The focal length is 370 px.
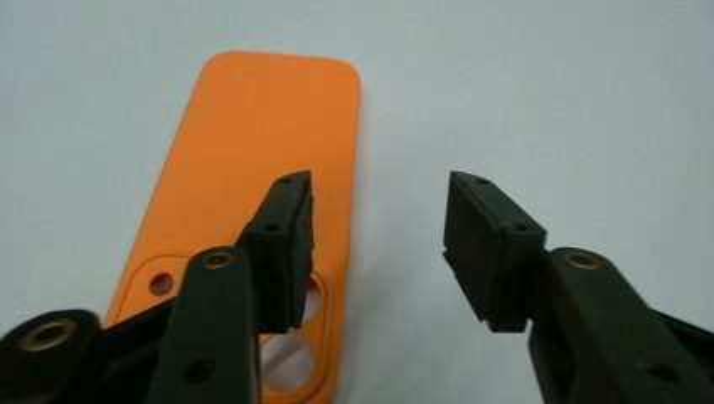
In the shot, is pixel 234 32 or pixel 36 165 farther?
pixel 234 32

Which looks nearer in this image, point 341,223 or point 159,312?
point 159,312

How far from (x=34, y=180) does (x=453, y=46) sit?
0.692ft

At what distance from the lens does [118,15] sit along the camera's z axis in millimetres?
200

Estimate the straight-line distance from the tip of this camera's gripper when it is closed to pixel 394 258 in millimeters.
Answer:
38

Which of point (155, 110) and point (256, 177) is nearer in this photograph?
point (256, 177)

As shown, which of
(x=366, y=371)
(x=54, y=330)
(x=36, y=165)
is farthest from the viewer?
(x=36, y=165)

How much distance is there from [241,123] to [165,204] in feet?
0.149

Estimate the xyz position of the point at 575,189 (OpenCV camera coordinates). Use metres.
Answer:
(0.099, -0.006, 0.164)

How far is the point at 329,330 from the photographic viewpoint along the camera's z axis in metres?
0.116

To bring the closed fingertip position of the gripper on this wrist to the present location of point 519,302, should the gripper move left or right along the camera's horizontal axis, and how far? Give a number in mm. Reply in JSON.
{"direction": "right", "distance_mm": 25}

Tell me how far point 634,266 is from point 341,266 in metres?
0.121

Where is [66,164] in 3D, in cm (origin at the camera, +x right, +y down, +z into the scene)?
(-12.4, -1.6, 15.4)

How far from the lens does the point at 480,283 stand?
3.30 inches

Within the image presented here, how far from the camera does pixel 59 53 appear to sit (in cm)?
18.4

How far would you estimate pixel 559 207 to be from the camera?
15.9 cm

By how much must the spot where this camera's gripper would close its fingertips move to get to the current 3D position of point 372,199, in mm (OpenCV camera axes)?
(-3, -3, 44)

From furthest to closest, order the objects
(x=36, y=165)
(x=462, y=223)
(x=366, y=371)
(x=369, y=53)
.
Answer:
(x=369, y=53), (x=36, y=165), (x=366, y=371), (x=462, y=223)

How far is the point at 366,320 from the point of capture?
13.2 centimetres

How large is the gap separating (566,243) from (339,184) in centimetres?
9.7

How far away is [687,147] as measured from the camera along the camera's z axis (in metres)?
0.180

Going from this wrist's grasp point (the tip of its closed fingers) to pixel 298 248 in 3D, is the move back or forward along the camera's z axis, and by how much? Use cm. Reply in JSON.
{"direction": "back", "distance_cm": 2.8}

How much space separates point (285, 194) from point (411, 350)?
0.075 meters

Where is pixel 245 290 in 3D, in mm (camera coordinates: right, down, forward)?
(-20, 15, 64)

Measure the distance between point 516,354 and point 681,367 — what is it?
3.48 inches

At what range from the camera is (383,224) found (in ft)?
0.493

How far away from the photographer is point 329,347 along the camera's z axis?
0.379 ft
